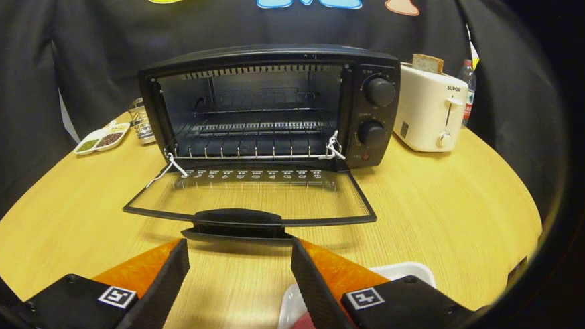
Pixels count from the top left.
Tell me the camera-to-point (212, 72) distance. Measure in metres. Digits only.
0.209
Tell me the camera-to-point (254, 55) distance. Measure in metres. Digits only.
0.203
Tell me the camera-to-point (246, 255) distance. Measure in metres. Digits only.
0.199
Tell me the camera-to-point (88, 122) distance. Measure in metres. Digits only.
0.567
